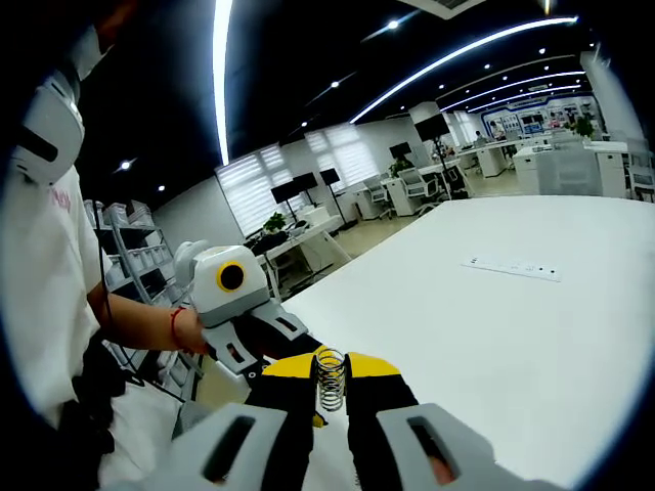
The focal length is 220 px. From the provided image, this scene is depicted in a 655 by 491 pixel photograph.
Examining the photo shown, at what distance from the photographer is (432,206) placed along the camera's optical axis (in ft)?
11.639

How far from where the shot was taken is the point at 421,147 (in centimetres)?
527.1

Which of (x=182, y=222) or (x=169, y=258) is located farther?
(x=182, y=222)

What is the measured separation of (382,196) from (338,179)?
120.1 cm

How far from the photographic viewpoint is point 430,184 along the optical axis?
11.004 ft

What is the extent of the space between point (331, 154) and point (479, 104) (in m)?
5.776

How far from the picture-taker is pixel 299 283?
2958 mm

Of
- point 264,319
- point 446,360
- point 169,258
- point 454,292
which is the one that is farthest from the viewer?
point 169,258

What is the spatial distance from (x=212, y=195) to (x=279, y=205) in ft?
5.111

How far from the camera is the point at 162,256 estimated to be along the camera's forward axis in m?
2.340

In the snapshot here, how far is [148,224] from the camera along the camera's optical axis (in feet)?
7.780

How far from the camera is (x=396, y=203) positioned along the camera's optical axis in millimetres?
3912

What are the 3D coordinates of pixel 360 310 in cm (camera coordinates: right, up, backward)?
(7.5, -14.8, -53.8)

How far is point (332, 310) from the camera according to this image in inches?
23.44

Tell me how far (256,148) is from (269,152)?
33.7cm

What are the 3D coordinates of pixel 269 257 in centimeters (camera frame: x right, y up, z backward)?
(-62.9, -4.3, -212.5)

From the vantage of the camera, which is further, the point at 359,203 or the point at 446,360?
the point at 359,203

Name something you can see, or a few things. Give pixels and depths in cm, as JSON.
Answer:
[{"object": "spring", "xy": [330, 376], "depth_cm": 10.1}]
